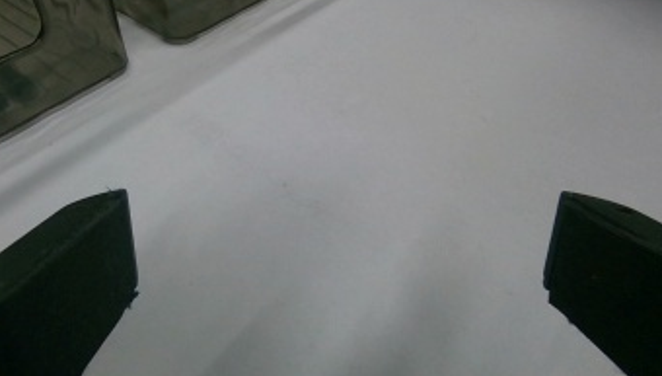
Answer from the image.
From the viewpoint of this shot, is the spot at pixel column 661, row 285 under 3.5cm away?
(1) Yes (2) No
(2) No
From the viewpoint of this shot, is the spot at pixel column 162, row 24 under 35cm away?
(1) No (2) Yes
(2) Yes
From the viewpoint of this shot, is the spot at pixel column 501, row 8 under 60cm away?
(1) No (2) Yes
(2) Yes
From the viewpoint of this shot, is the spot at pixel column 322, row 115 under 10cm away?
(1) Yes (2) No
(2) No
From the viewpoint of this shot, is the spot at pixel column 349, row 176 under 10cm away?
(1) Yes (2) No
(2) No
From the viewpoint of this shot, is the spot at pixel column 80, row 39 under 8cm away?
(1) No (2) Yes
(1) No
